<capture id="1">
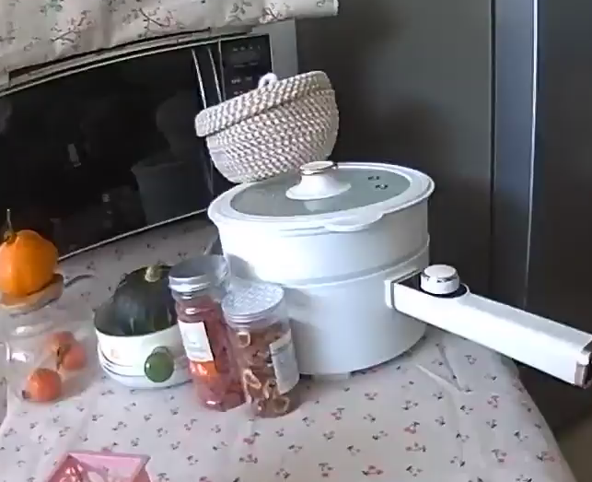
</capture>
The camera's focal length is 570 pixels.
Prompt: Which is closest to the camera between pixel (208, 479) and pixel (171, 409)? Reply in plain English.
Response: Looks like pixel (208, 479).

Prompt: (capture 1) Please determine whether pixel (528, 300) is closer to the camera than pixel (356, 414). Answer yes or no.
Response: No.

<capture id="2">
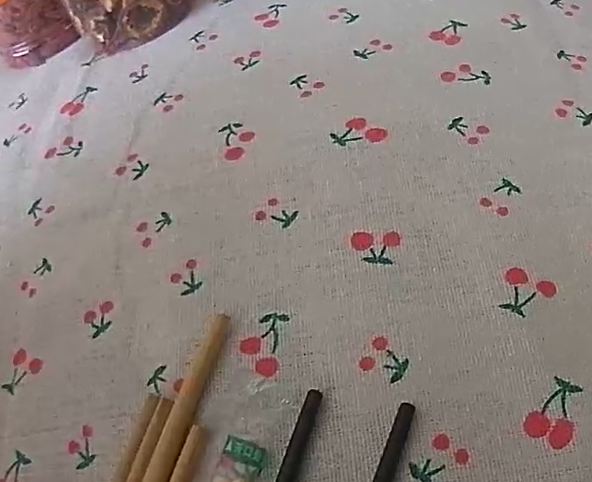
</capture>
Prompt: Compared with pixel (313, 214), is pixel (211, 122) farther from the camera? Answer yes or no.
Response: Yes.

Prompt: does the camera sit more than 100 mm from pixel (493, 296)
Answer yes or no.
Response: Yes.

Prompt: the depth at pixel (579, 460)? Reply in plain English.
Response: 111 mm or so.

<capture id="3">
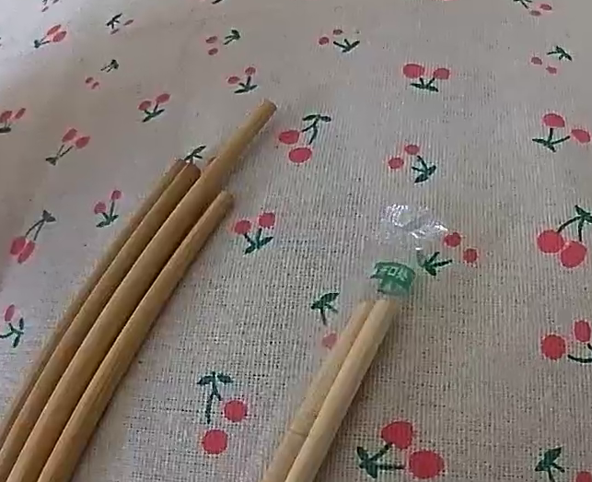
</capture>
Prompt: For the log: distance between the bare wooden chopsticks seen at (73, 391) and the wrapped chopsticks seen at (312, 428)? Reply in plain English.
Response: About 60 mm, straight-line.

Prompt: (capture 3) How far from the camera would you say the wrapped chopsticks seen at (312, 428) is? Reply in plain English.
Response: About 114 mm from the camera.

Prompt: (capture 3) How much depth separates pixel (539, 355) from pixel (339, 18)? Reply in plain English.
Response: 70 mm behind.

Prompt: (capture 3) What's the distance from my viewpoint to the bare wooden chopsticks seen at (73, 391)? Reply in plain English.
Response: 127 mm, roughly.

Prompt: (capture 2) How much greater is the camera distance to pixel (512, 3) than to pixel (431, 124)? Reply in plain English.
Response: Estimated 37 mm.

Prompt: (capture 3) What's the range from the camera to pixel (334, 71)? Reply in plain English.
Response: About 168 mm.

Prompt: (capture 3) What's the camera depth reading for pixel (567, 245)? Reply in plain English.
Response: Looks like 124 mm.

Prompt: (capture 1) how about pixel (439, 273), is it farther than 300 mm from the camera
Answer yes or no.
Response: Yes.

